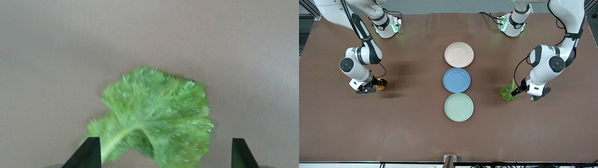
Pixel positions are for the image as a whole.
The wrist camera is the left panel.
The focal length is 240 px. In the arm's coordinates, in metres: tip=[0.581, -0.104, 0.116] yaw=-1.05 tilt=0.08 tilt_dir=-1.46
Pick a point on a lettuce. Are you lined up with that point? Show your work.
Lettuce: at (157, 122)
Where the gripper would land: (164, 105)
Error right in the image ≈ -0.009 m
Error up in the image ≈ -0.018 m
Image right, in the arm's axes = (cos(yaw), sin(yaw)) = (cos(-1.05), sin(-1.05)) = (0.498, -0.867)
Image up, in the arm's axes = (-sin(yaw), cos(yaw)) = (0.867, 0.498)
Move = error right * image right + error up * image up = -0.009 * (0.498, -0.867) + (-0.018) * (0.867, 0.498) = (-0.020, -0.001) m
Goal = tip + move = (0.581, -0.104) + (-0.020, -0.001) = (0.561, -0.105) m
Distance to move = sqrt((-0.020)^2 + (-0.001)^2) = 0.02002 m
Lined up (within 0.02 m)? 0.02002 >= 0.02, so no
